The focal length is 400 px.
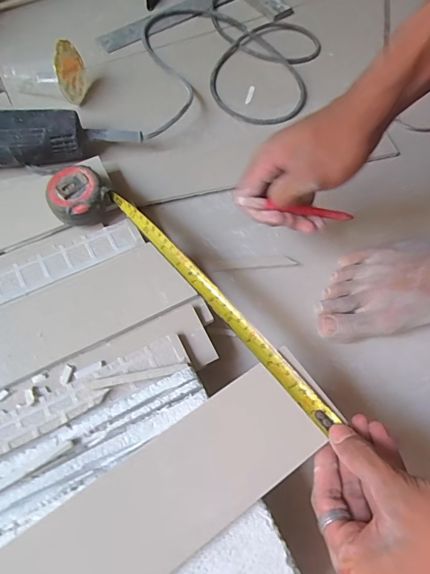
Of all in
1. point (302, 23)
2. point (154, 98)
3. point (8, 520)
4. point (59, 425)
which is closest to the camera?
point (8, 520)

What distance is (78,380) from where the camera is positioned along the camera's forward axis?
1.123 feet

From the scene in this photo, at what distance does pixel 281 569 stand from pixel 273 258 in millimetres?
295

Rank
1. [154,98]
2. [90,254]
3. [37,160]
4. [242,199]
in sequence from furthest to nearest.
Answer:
[154,98]
[37,160]
[90,254]
[242,199]

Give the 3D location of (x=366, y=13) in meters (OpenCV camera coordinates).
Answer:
(0.250, -0.452, 0.671)

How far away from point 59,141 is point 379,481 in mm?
462

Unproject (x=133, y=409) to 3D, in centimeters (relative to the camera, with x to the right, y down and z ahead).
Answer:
(-6.6, 9.9, 31.7)

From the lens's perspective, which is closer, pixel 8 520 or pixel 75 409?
pixel 8 520

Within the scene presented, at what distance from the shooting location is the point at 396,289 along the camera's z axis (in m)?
0.42

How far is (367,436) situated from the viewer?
0.31m

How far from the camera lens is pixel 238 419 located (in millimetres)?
313

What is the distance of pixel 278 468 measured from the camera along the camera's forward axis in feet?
0.97

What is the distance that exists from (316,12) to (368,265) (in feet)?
1.56

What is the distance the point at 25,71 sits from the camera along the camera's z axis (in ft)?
1.80

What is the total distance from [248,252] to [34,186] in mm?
261

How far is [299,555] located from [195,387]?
0.18 metres

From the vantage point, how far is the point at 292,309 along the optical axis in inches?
17.46

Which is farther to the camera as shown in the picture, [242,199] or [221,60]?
[221,60]

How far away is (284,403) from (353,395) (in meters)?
0.12

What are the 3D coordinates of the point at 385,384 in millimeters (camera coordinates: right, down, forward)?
(175, 100, 415)

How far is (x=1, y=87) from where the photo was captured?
1.830ft

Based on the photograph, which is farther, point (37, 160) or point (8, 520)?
point (37, 160)

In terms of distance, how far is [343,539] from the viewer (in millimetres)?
253
